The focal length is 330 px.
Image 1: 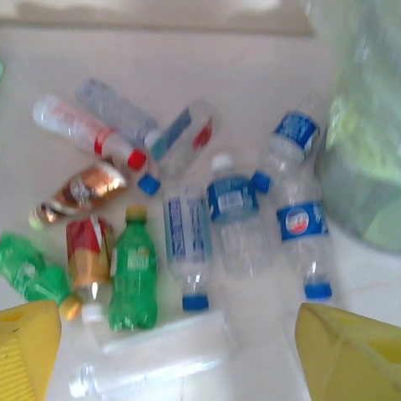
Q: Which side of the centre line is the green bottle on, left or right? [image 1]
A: left
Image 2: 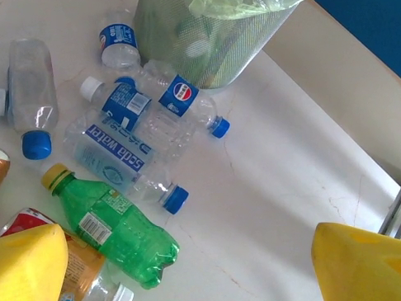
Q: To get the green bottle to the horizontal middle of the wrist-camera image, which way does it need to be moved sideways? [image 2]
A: right
